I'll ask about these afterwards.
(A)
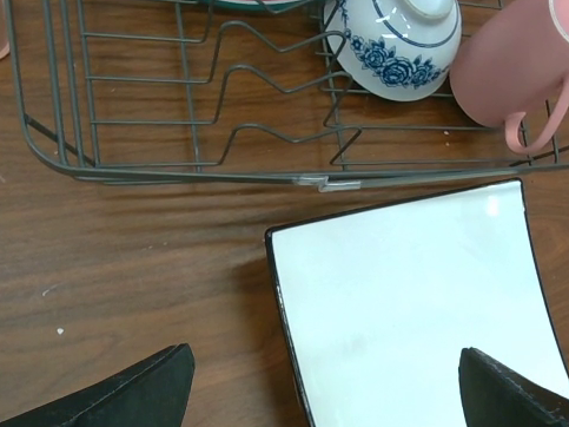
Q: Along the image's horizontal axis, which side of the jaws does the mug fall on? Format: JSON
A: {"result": "right"}
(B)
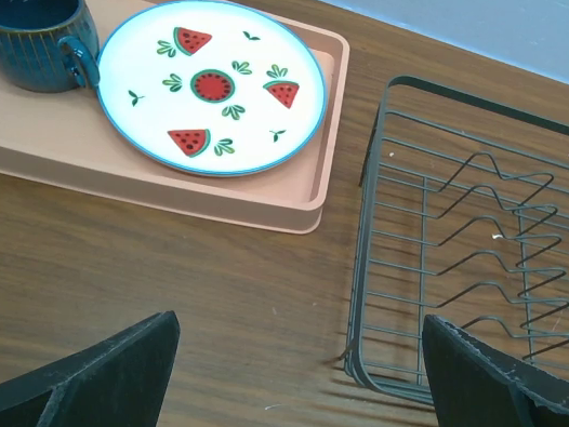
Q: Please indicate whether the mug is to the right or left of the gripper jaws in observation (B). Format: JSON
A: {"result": "left"}
